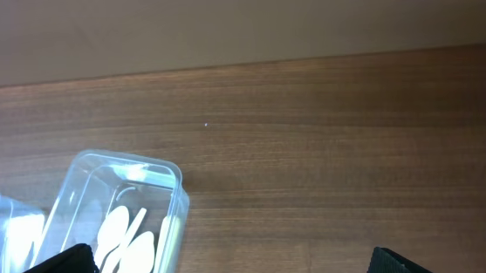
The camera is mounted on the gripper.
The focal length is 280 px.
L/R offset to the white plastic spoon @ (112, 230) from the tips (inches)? 6.4 inches to the left.
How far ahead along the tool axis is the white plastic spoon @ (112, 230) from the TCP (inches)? 9.3 inches.
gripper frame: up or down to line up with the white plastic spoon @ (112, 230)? Down.
